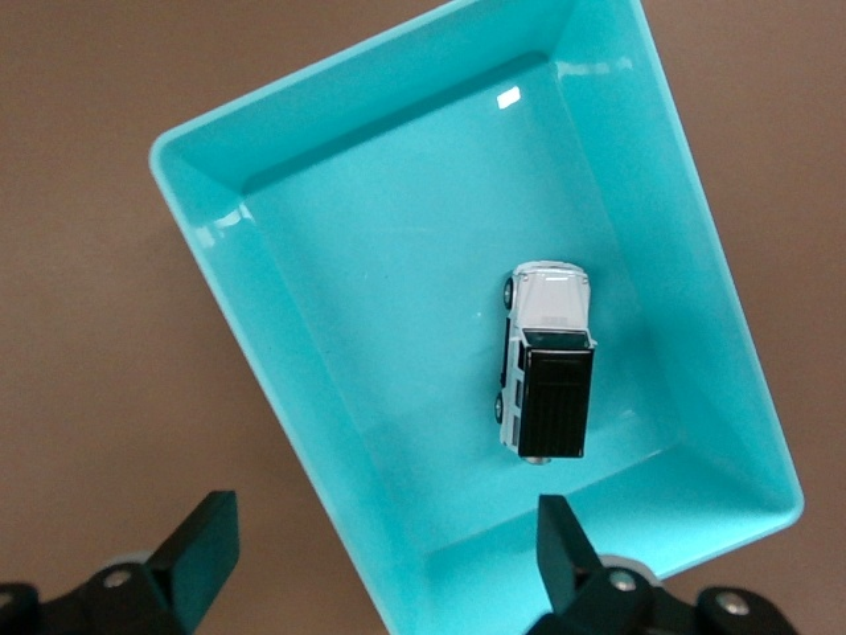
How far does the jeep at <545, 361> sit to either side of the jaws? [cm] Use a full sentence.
For the fingers to line up with the jeep at <545, 361>, the hand should shift 8.4 cm to the right.

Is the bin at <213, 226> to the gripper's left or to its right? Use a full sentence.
The side of the gripper that the bin at <213, 226> is on is the left.

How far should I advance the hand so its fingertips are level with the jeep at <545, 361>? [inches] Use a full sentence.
Along the gripper's pointing direction, the jeep at <545, 361> lies ahead of the fingertips by 5.8 in.

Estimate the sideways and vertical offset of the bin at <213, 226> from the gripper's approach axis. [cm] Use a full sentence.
The alignment correction needed for the bin at <213, 226> in the gripper's frame is 10.3 cm to the left and 9.6 cm up.

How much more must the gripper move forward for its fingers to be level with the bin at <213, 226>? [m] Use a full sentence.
Along where the gripper points, the separation between its tips and the bin at <213, 226> is 0.126 m.

